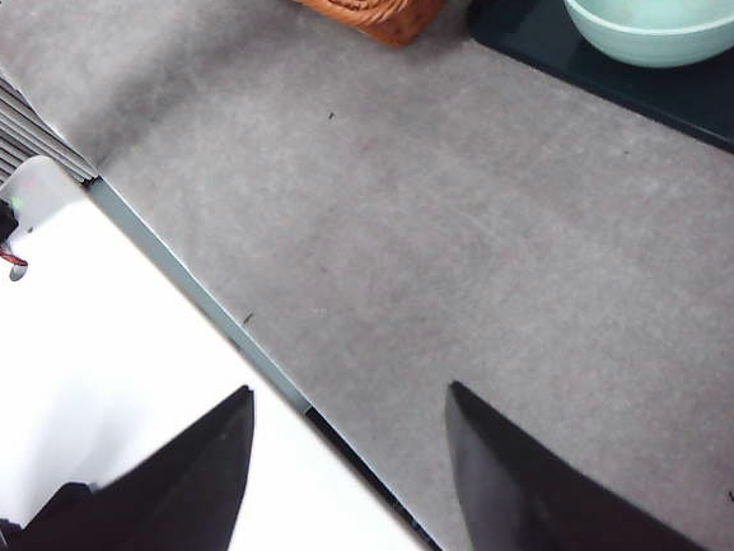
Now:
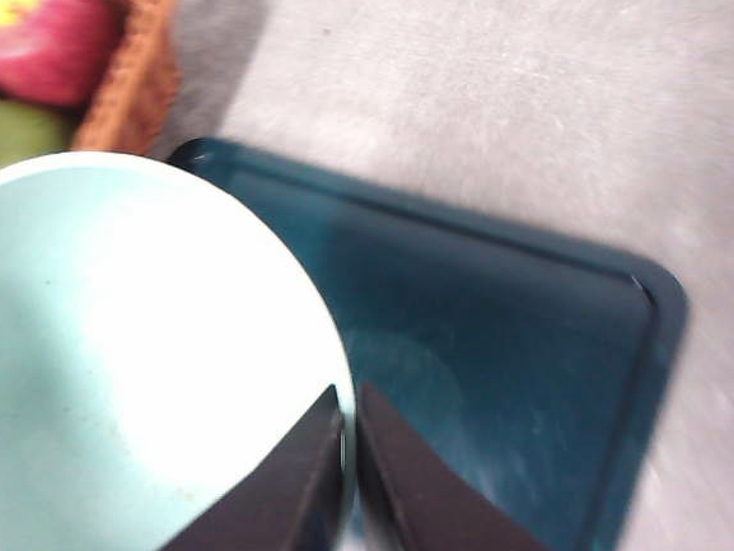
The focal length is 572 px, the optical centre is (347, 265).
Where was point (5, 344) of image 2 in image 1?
out of view
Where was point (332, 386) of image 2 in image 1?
moved
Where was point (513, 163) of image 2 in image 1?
out of view
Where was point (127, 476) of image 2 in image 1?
out of view
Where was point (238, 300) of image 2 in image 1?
out of view
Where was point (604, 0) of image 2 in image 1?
out of view
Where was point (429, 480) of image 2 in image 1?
on the gripper
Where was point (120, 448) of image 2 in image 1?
out of view
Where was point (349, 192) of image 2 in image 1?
out of view
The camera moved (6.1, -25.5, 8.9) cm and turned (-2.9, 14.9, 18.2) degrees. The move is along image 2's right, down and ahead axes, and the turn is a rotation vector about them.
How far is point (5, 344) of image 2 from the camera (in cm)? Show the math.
In image 1: out of view, so can't triangulate
Estimated depth ≈ 16.3 cm
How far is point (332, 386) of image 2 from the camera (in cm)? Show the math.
In image 1: it moved, so can't triangulate
Estimated depth ≈ 11.5 cm
